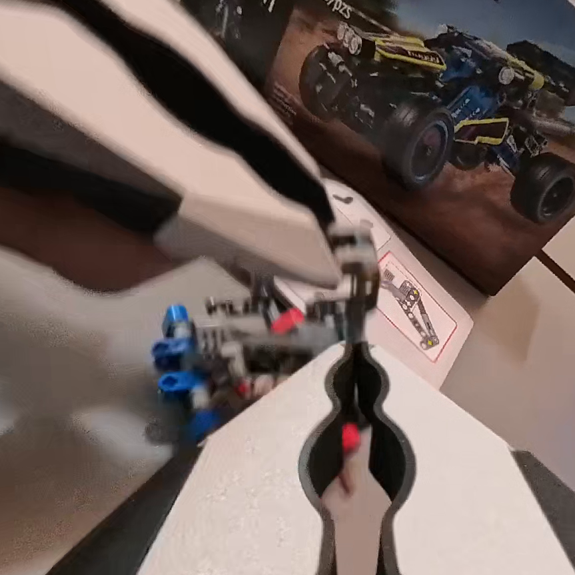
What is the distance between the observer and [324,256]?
15.8 cm

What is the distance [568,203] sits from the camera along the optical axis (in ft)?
0.974

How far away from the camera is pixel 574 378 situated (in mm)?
330

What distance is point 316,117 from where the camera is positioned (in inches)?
13.67

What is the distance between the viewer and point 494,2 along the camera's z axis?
27.8 cm
